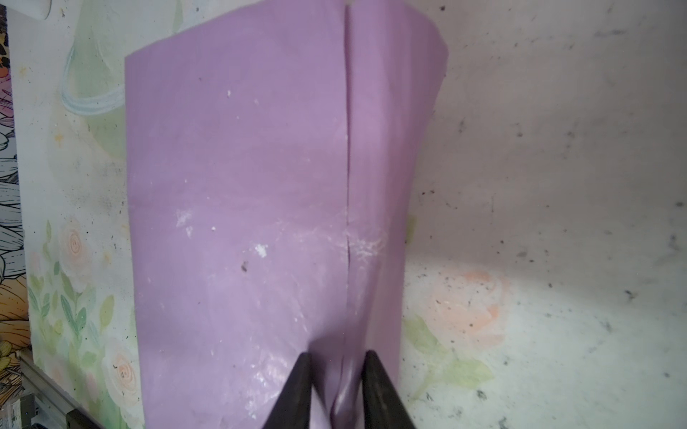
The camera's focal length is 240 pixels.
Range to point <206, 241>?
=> Looks like 11.0 cm.
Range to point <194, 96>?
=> Looks like 10.5 cm.
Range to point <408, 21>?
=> Looks like 7.4 cm.
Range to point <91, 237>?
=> Looks like 30.8 cm.
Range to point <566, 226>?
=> Looks like 11.8 cm.
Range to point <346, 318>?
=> Looks like 8.0 cm.
